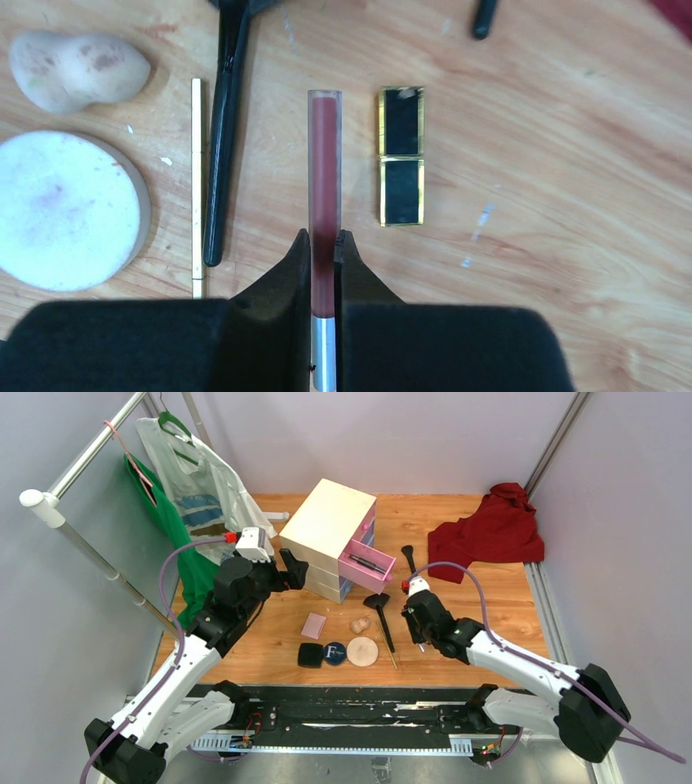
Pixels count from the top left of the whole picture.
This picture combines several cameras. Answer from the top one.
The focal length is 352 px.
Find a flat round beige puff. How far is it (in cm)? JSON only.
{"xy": [65, 212], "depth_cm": 18.8}
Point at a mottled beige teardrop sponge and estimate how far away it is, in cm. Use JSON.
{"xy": [77, 70], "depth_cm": 16.0}
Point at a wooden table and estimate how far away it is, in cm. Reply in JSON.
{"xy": [572, 204], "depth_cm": 21.7}
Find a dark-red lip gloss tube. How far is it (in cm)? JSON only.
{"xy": [324, 162], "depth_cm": 13.1}
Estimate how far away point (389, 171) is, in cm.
18.6
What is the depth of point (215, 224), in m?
0.20
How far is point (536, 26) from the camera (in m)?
0.20
